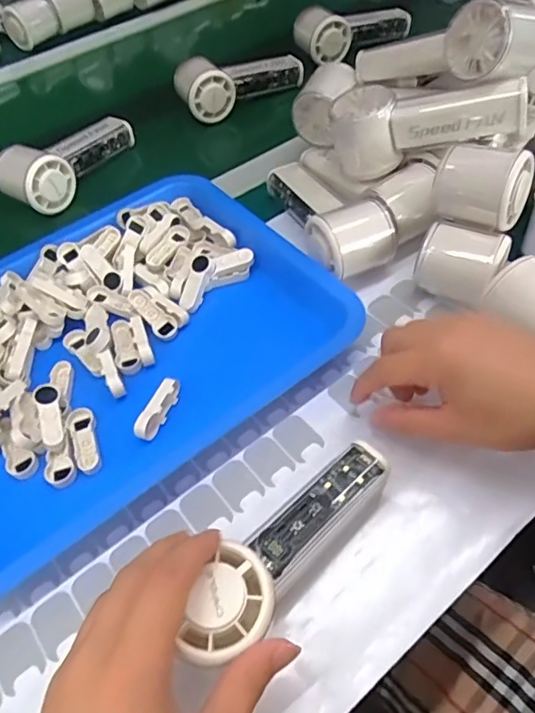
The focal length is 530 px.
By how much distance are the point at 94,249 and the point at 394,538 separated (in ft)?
1.088

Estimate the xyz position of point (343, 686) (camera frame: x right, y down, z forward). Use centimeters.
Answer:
(4.0, 17.3, 28.1)

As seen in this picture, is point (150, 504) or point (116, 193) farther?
point (116, 193)

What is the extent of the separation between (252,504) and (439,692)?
0.863ft

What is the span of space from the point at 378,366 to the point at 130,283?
228 mm

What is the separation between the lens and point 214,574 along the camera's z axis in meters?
0.263

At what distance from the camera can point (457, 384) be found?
296 mm

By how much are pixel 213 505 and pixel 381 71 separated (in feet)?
1.310

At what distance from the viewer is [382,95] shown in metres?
0.445

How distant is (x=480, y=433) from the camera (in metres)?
0.301

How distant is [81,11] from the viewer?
81.9 centimetres

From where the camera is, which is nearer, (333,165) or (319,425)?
(319,425)

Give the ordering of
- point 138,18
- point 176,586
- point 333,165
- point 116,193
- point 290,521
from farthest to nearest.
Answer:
point 138,18 → point 116,193 → point 333,165 → point 290,521 → point 176,586

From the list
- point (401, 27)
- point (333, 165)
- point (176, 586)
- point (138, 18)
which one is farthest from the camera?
point (138, 18)

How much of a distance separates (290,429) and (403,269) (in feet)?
0.587

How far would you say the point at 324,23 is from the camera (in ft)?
2.140

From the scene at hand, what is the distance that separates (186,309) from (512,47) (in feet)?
1.067

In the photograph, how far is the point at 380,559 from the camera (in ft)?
1.058

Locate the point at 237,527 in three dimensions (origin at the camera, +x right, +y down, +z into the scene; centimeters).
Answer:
(-1.9, 10.8, 33.7)

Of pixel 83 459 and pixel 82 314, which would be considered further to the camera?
pixel 82 314

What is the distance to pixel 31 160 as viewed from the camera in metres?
0.520

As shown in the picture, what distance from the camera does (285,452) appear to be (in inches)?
14.39

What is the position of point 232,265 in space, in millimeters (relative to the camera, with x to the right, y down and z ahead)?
(-30, -77, 451)
